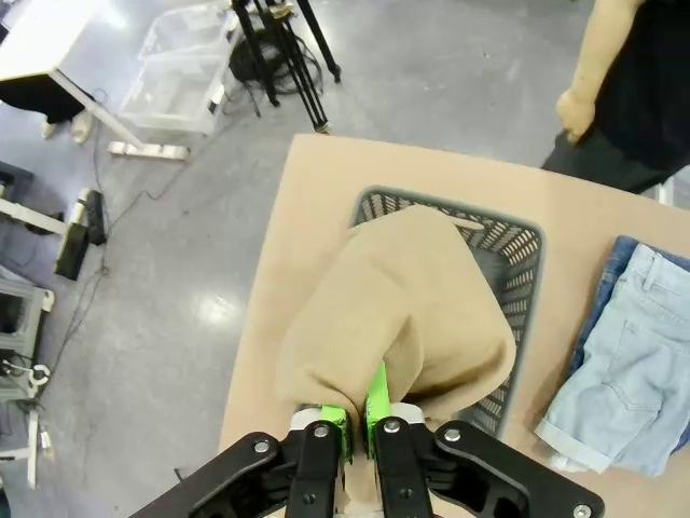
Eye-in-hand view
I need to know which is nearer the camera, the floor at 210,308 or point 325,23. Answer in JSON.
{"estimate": "floor at 210,308"}

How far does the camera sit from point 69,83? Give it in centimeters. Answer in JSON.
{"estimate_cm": 109.7}

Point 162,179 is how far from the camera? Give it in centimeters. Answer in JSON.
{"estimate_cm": 165.4}

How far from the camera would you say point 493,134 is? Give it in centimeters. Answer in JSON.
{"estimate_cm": 147.1}

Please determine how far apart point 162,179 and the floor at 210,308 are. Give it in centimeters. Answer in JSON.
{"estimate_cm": 66.9}

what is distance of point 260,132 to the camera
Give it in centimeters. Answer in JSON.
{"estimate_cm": 161.6}

